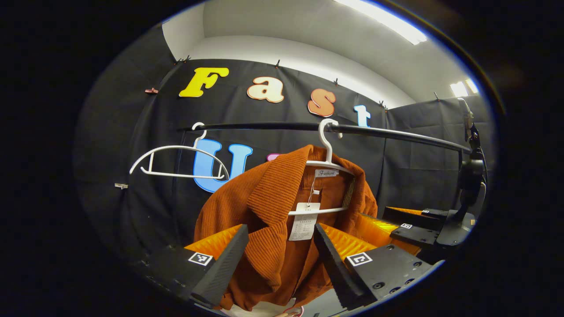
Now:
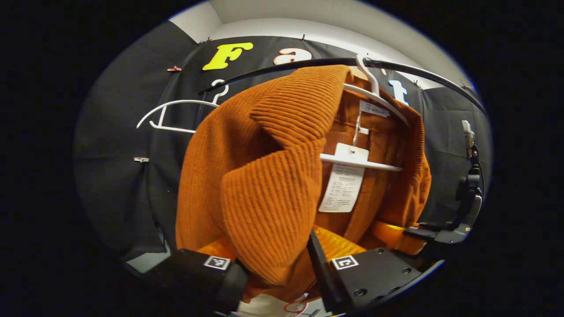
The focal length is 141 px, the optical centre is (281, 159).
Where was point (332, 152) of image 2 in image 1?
[294, 209]
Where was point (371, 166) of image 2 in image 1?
[322, 212]
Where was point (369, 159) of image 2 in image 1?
[320, 208]
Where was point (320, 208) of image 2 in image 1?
[290, 239]
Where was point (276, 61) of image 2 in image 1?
[249, 92]
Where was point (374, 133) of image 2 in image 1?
[325, 189]
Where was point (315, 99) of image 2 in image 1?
[283, 196]
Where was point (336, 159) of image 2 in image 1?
[296, 213]
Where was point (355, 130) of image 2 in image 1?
[310, 191]
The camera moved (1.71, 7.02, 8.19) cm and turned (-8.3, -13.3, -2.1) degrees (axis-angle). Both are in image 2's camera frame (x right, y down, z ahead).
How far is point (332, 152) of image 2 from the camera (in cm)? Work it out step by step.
Match in image 1: (294, 209)
Lens distortion: too large to triangulate
Depth by eye ≈ 14.4 cm
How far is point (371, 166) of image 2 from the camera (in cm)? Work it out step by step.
Match in image 1: (322, 212)
Lens distortion: too large to triangulate
Depth by eye ≈ 14.2 cm
